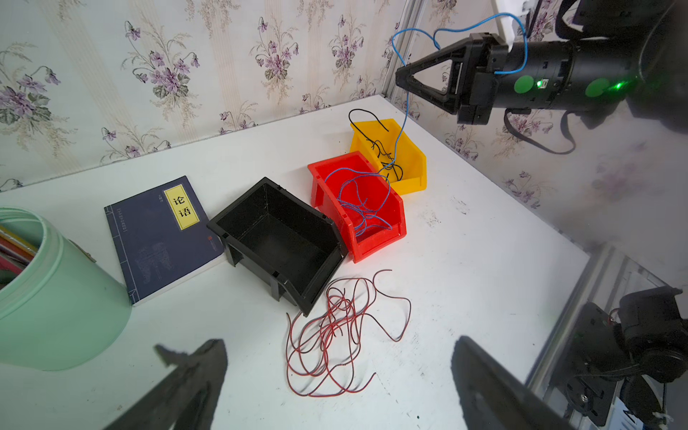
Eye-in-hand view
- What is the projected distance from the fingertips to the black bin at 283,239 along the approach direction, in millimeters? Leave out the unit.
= 299
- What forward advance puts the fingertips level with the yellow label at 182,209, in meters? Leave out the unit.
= 0.313
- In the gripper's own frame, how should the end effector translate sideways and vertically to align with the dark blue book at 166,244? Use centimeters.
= left 27.3, then down 12.6
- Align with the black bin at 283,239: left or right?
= left
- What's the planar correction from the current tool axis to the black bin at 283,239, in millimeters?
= left 100, then down 146
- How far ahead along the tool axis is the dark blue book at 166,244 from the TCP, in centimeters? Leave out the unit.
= 25.5
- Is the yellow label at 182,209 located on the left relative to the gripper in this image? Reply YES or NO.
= YES.
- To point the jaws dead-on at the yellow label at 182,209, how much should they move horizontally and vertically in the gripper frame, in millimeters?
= left 272, then down 98
